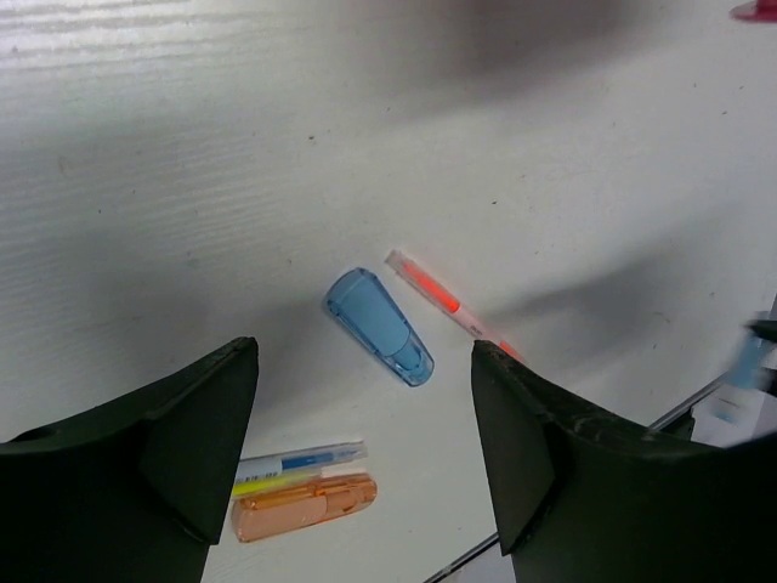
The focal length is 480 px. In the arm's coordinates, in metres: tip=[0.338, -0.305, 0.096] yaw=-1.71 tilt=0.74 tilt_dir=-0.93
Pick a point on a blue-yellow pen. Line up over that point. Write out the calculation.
Blue-yellow pen: at (298, 463)
Where the gripper would land: (271, 277)
Offset right in the picture ≈ 0.005 m
Offset up in the picture ≈ -0.106 m
Picture right, in the arm's axes = (cos(yaw), sin(yaw)) = (cos(-1.71), sin(-1.71)) = (-0.139, -0.990)
Picture up, in the arm's axes = (-sin(yaw), cos(yaw)) = (0.990, -0.139)
Move = offset right × picture right + offset up × picture up = 0.005 × (-0.139, -0.990) + (-0.106) × (0.990, -0.139) = (-0.106, 0.010) m
New position = tip + move = (0.338, -0.305) + (-0.106, 0.010) = (0.232, -0.295) m
Distance to move = √((-0.106)² + 0.010²) = 0.106 m
Lined up before the move (within 0.02 m)? 0.106 ≥ 0.02, so no
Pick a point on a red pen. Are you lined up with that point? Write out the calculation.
Red pen: at (447, 304)
Where the gripper would land: (271, 277)
Offset right in the picture ≈ 0.096 m
Offset up in the picture ≈ -0.032 m
Picture right, in the arm's axes = (cos(yaw), sin(yaw)) = (cos(-1.71), sin(-1.71)) = (-0.139, -0.990)
Picture up, in the arm's axes = (-sin(yaw), cos(yaw)) = (0.990, -0.139)
Move = offset right × picture right + offset up × picture up = 0.096 × (-0.139, -0.990) + (-0.032) × (0.990, -0.139) = (-0.045, -0.091) m
New position = tip + move = (0.338, -0.305) + (-0.045, -0.091) = (0.293, -0.396) m
Distance to move = √((-0.045)² + (-0.091)²) = 0.102 m
Lined up (within 0.02 m)? 0.102 ≥ 0.02, so no
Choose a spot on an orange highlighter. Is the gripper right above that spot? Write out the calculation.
Orange highlighter: at (304, 507)
Where the gripper would land: (271, 277)
Offset right in the picture ≈ 0.003 m
Offset up in the picture ≈ -0.130 m
Picture right, in the arm's axes = (cos(yaw), sin(yaw)) = (cos(-1.71), sin(-1.71)) = (-0.139, -0.990)
Picture up, in the arm's axes = (-sin(yaw), cos(yaw)) = (0.990, -0.139)
Move = offset right × picture right + offset up × picture up = 0.003 × (-0.139, -0.990) + (-0.130) × (0.990, -0.139) = (-0.129, 0.015) m
New position = tip + move = (0.338, -0.305) + (-0.129, 0.015) = (0.209, -0.290) m
Distance to move = √((-0.129)² + 0.015²) = 0.130 m
Lined up (within 0.02 m)? 0.130 ≥ 0.02, so no
